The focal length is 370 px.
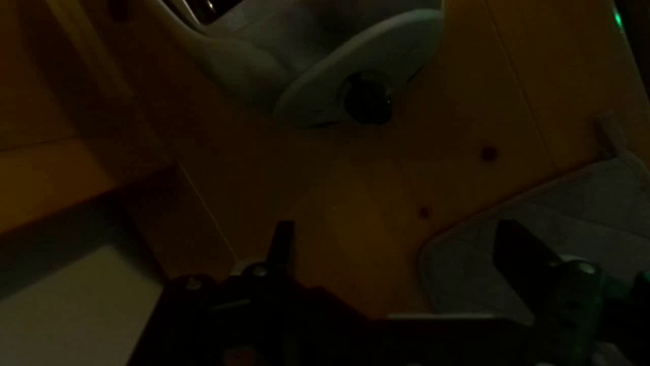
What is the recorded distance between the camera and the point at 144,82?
13.33 inches

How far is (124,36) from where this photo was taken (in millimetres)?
330

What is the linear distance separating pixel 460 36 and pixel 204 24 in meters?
0.22

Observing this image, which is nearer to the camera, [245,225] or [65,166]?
[65,166]

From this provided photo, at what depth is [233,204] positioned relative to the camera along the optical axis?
0.36 metres

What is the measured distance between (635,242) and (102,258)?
49.0 centimetres

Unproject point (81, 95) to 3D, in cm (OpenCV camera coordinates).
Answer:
(-19.2, -7.0, 29.2)

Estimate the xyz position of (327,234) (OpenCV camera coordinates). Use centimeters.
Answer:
(0.0, 4.7, 35.3)

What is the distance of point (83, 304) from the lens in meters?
0.35

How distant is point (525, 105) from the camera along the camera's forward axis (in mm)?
302

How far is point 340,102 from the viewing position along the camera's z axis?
7.17 inches

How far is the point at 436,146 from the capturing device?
0.32 m

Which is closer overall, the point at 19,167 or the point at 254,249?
the point at 19,167

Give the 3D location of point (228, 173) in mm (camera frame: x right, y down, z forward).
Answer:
(-92, -11, 351)

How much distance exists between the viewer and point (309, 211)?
0.35 metres

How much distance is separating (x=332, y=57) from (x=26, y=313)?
0.33 meters

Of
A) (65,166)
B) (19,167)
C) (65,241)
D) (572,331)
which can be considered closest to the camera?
(572,331)

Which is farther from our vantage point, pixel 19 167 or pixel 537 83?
pixel 537 83

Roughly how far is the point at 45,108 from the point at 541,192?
38.7 cm

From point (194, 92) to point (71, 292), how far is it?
0.21 meters

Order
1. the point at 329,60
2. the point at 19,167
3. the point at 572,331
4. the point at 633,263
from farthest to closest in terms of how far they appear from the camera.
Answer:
the point at 633,263, the point at 19,167, the point at 329,60, the point at 572,331

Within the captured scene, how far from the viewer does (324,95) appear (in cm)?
17.7

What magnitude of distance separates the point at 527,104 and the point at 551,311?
258mm
